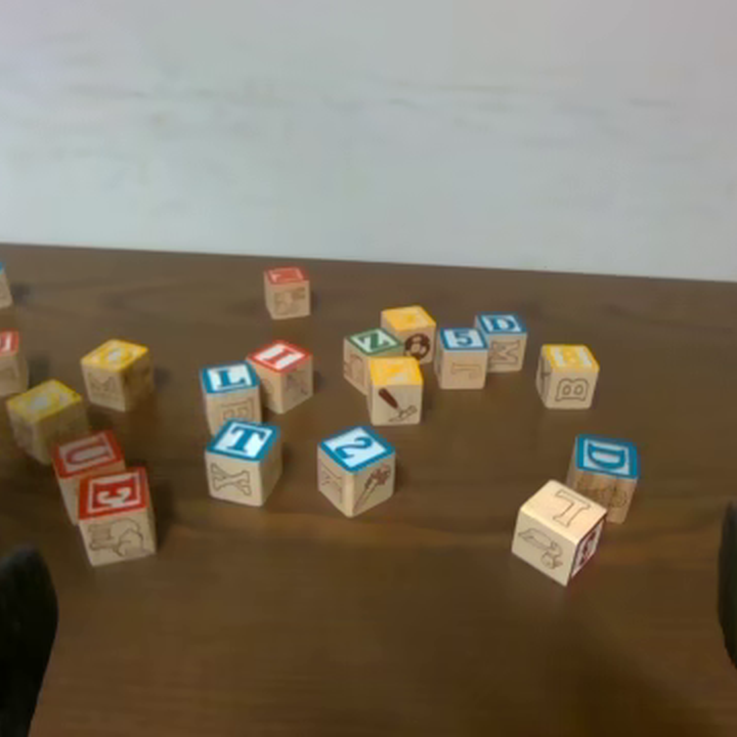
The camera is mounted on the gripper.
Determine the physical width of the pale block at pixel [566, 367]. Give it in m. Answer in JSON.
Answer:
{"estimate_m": 0.036}
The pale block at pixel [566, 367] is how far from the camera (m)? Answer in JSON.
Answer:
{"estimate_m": 0.416}
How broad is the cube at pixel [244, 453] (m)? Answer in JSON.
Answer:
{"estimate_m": 0.038}
